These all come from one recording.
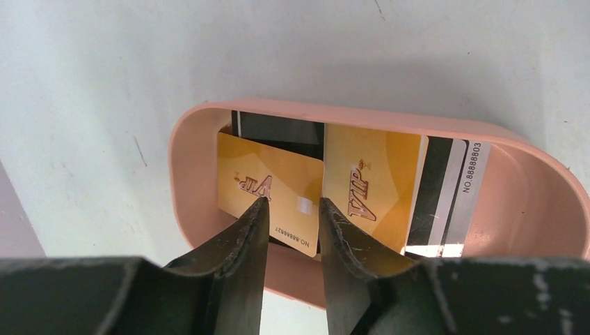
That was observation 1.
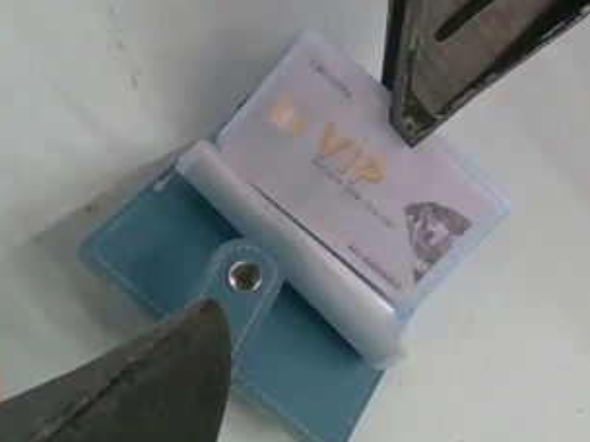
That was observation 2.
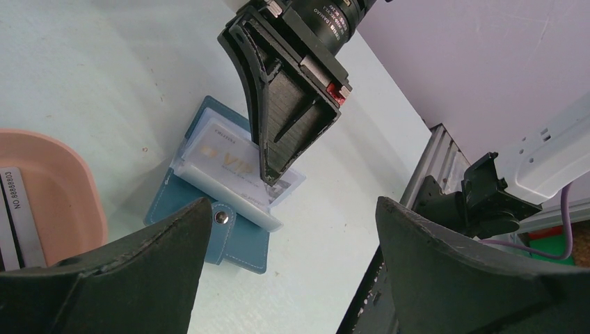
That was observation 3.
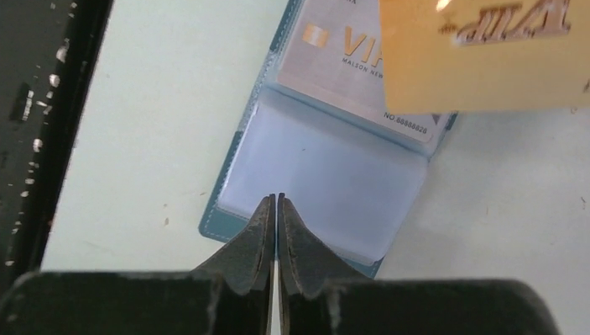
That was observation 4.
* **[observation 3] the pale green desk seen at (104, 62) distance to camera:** 10 inches.
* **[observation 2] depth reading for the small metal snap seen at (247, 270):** 10 inches.
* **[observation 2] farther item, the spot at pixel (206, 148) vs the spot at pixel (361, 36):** The spot at pixel (361, 36).
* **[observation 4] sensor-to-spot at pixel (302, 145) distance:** 7 inches.
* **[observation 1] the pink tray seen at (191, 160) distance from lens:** 7 inches.
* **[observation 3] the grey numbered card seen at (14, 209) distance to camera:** 7 inches.
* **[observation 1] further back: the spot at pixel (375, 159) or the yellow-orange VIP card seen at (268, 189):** The yellow-orange VIP card seen at (268, 189).
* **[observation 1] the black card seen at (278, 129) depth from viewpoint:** 6 inches.
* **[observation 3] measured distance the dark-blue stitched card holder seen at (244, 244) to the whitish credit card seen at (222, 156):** 3 inches.
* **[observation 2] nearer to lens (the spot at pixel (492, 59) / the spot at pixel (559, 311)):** The spot at pixel (492, 59).
